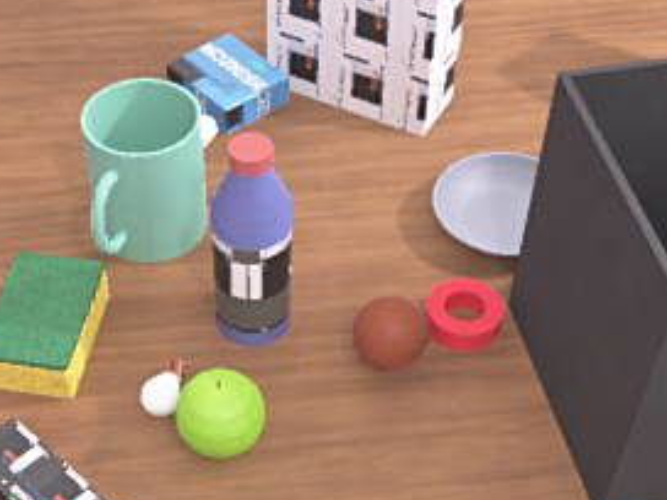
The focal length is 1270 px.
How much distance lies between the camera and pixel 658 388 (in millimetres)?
756

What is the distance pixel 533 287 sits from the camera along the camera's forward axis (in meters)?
0.928

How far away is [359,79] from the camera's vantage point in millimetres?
1121

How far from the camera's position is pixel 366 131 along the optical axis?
1132mm

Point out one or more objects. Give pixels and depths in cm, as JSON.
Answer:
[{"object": "bulb", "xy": [163, 390], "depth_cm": 88.4}, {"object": "sponge", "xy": [42, 324], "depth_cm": 90.9}]

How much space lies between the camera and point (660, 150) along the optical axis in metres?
0.900

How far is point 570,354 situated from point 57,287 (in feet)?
1.227

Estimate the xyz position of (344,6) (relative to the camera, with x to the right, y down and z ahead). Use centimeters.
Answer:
(0.8, -20.1, 107.8)

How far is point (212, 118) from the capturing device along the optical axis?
112.8 cm

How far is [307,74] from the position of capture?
1146mm

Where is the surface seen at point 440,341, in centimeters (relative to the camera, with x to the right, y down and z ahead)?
(8.0, 6.9, 95.8)

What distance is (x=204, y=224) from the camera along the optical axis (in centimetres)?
103.1
